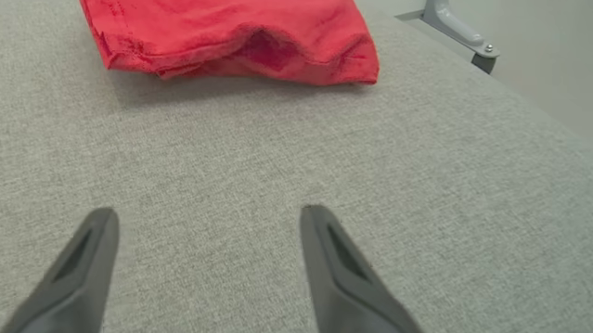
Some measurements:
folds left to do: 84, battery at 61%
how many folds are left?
84 folds

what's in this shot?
A folded piece of red fabric lies on a grey woven-looking surface, with two gripper fingers at the bottom and a metal fitting at the top right.

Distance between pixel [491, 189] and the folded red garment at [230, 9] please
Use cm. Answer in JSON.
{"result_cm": 15.7}

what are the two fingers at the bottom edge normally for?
Gripping and picking things up

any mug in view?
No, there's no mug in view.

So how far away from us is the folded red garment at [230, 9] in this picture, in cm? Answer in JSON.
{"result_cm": 24.5}

